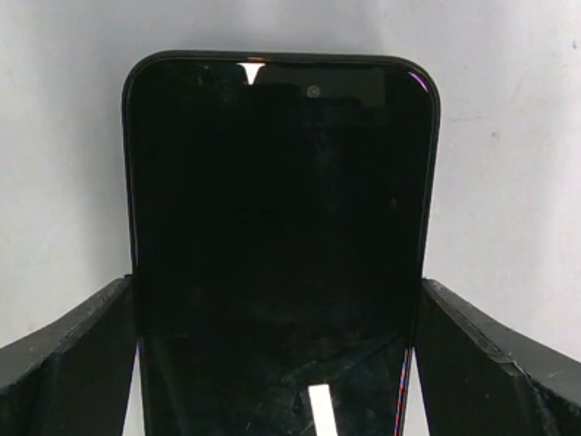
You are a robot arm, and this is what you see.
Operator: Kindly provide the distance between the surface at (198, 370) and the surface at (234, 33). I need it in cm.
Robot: Best guess: 9.1 centimetres.
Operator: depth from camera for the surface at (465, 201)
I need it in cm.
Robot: Estimated at 16.3 centimetres.
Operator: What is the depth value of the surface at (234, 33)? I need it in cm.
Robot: 15.3 centimetres.
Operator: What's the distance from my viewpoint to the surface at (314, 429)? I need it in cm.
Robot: Depth: 16.1 centimetres.
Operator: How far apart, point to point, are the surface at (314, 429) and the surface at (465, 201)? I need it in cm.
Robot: Looks like 7.7 centimetres.
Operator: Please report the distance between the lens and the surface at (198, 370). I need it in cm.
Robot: I'd estimate 15.5 centimetres.
